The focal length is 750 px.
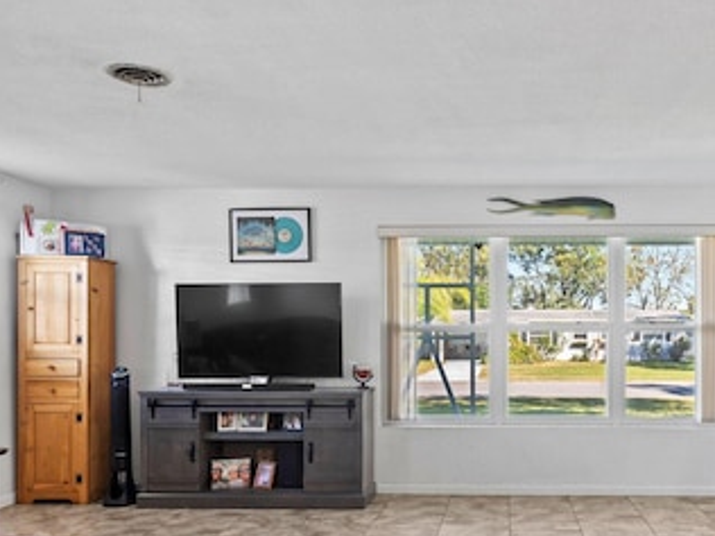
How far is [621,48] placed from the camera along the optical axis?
120 inches

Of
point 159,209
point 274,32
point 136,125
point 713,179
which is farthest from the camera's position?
point 159,209

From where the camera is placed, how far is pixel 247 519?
5354 mm

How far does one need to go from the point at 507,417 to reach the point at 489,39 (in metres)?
3.64

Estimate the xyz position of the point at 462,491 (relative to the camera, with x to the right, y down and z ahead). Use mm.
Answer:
(838, 1796, 5830)

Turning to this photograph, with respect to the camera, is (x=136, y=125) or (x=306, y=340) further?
(x=306, y=340)

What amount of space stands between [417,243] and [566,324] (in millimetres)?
1402

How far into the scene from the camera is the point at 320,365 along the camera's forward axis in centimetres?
594

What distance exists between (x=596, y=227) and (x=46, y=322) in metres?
4.25

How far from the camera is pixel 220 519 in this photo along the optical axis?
17.7 feet

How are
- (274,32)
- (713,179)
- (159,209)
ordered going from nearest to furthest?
(274,32) → (713,179) → (159,209)

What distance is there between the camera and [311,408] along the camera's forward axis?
18.7 ft

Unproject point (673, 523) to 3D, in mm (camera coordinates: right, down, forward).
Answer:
(2116, 1718, 4657)

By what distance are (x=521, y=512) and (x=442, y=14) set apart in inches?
142

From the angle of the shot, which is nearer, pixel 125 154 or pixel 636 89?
pixel 636 89

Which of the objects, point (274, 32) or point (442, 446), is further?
point (442, 446)

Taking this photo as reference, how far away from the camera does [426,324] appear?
6185 millimetres

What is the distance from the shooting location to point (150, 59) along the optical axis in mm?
3524

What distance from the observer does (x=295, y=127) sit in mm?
4491

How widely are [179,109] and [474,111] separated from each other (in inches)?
60.6

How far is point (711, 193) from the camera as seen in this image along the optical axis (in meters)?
5.68

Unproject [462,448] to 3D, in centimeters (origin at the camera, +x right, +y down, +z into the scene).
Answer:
(85, 146, 589)

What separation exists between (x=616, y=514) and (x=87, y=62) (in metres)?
4.18
